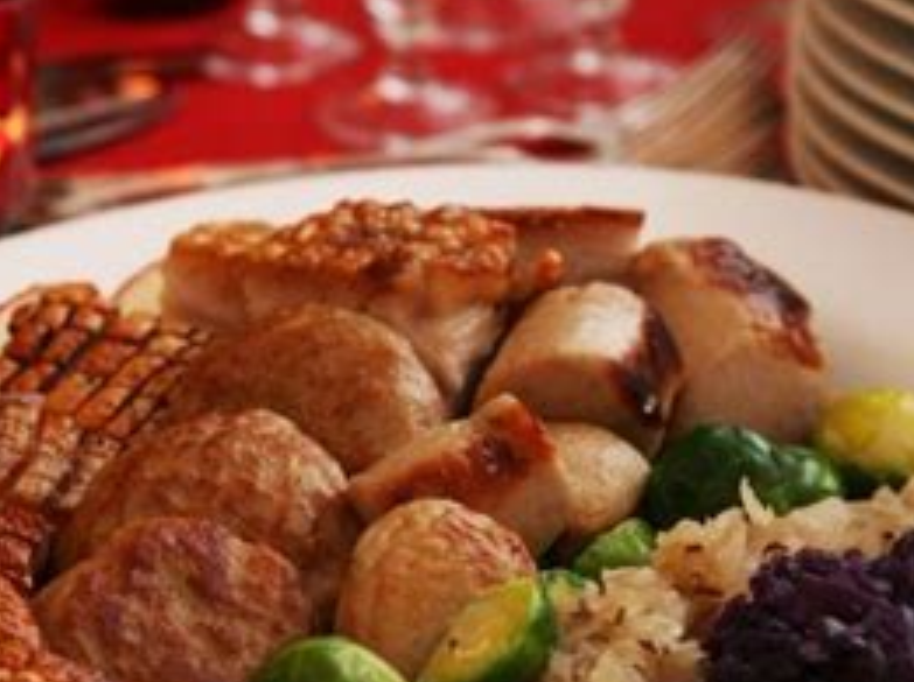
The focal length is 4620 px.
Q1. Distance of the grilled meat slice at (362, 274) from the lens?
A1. I'd say 111.4 centimeters.

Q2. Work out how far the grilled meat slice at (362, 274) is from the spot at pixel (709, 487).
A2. Roughly 10.4 centimeters.

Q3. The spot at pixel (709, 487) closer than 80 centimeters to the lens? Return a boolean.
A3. False

